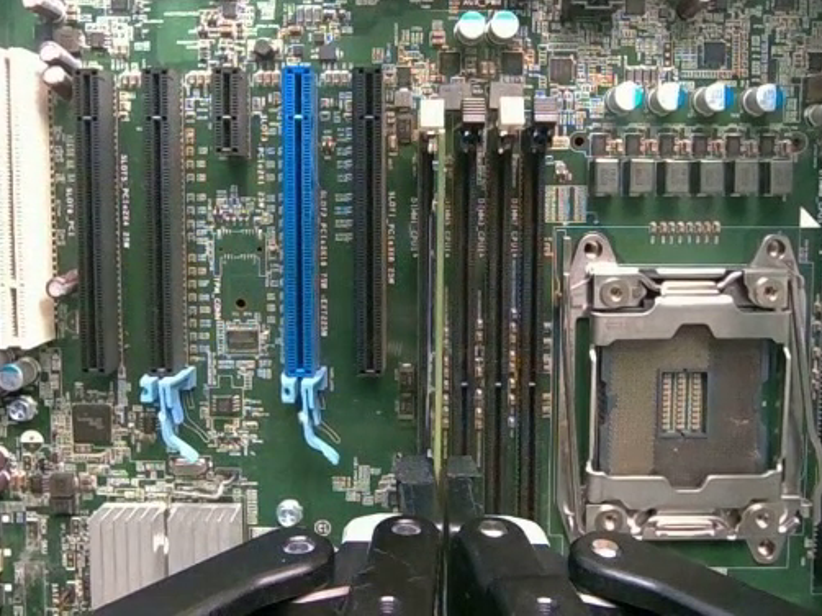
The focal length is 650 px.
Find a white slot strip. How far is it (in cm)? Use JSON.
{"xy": [22, 200], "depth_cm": 18.7}
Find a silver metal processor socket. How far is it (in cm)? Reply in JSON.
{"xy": [683, 397], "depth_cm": 19.9}
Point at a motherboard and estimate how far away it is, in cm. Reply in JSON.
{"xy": [243, 238], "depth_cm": 20.0}
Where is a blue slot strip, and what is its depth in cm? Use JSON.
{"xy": [300, 225], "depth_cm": 19.3}
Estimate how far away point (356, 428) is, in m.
0.202
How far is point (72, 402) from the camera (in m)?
0.202
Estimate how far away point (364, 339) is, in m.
0.195
